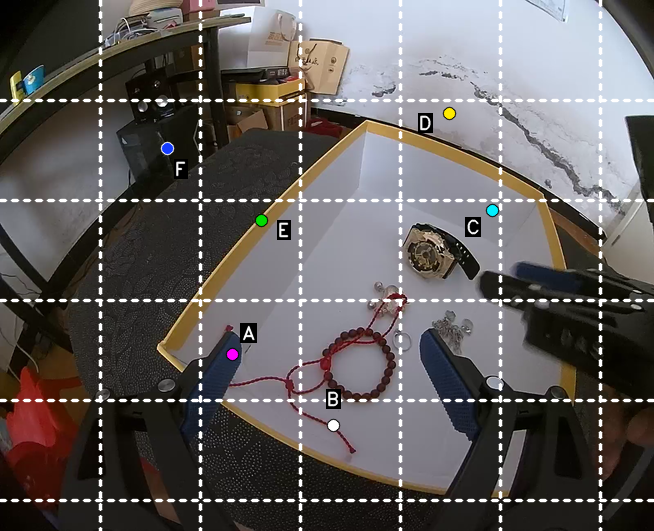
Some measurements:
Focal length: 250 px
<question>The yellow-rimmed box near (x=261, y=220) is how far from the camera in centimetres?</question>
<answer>15.4</answer>
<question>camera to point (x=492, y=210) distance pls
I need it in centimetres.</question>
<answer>26.6</answer>
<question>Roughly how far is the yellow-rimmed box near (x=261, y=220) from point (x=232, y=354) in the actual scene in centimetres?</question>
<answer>8.7</answer>
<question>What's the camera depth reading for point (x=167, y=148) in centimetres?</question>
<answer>70.3</answer>
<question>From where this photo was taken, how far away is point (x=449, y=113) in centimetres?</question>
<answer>115.9</answer>
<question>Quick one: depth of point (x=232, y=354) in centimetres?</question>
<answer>9.9</answer>
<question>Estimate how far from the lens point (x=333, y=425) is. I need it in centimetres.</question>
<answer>17.1</answer>
